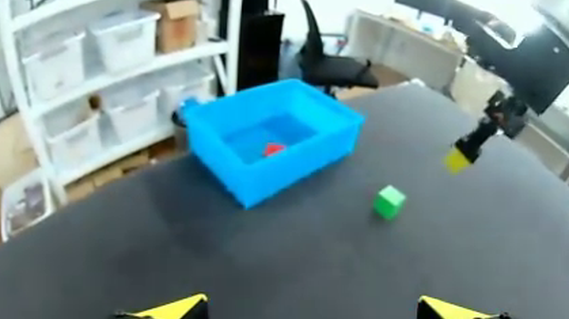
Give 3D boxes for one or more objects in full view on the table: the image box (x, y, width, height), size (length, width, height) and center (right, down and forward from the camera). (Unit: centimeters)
1. green cube: [373, 186, 33, 34]; [3.6, 3.3, 2.7]; [14.4, 6.1, 37.3] cm

